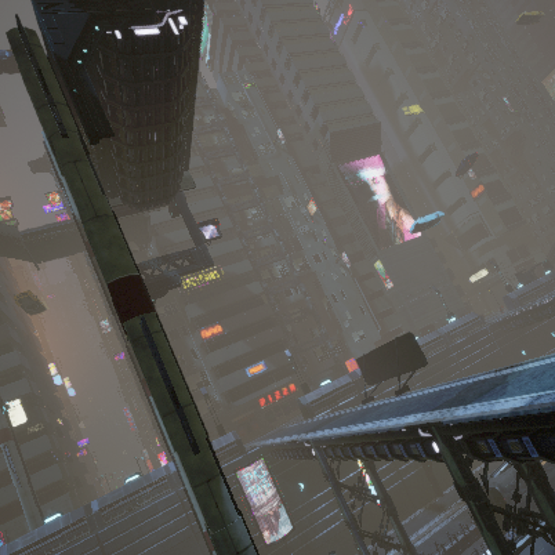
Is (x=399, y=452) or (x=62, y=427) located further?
(x=62, y=427)

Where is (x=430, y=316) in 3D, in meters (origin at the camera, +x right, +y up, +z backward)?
(21.57, -5.59, -59.62)

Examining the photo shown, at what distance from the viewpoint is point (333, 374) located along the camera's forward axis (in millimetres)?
55016

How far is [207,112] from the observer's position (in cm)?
6503

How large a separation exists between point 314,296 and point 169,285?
3587 cm

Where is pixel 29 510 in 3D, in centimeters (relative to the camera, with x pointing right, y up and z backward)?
(-1864, -1785, -3520)

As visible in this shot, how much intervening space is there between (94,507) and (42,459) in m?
14.2

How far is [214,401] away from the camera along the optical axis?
5077 cm

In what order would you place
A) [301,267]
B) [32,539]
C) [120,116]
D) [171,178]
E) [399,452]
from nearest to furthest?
[399,452]
[120,116]
[171,178]
[32,539]
[301,267]

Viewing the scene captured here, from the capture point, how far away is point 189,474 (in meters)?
10.5

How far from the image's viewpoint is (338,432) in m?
20.4

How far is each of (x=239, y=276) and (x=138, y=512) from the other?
1083 inches

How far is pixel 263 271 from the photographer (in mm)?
58087

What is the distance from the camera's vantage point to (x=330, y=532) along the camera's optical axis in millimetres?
36430

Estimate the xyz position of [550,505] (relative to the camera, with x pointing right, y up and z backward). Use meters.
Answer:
(9.32, -7.81, -13.68)

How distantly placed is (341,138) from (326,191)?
772 cm

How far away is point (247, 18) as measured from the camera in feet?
245

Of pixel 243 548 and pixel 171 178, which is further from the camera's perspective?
pixel 171 178

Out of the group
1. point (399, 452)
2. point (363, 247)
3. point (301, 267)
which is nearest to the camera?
point (399, 452)

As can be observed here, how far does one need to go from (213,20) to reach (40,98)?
72599 mm

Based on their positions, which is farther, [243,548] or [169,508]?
[169,508]

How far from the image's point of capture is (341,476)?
38.5m

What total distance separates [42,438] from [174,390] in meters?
41.5
